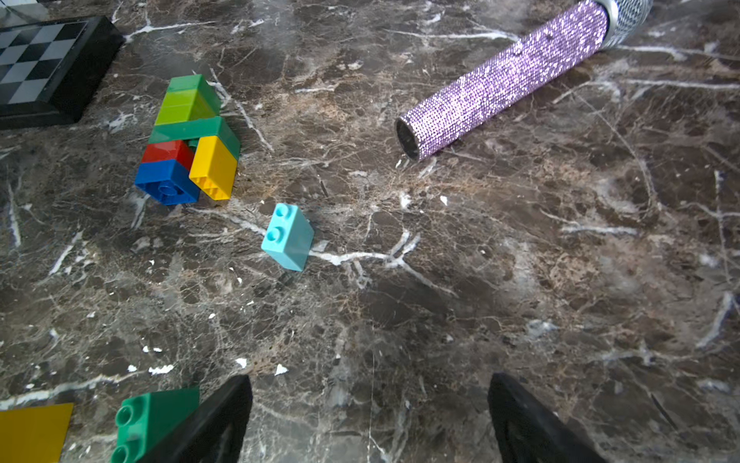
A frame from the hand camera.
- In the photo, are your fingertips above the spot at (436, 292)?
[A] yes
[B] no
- [B]
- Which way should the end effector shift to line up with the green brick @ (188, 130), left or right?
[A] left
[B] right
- [A]
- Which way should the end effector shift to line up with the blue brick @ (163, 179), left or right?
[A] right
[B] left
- [B]
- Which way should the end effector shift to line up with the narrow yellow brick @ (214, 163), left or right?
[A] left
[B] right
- [A]
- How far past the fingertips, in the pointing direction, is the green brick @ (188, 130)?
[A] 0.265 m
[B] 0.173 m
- [B]
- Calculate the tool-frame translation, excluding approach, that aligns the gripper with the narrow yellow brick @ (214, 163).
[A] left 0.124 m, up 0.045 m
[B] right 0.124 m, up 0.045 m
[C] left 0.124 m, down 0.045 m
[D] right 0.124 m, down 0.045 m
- [A]
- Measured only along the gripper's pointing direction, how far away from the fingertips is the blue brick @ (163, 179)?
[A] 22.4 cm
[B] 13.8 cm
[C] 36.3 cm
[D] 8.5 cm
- [B]
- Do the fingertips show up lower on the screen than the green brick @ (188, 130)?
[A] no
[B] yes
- [B]
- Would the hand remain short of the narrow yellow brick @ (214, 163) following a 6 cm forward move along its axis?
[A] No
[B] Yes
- [B]
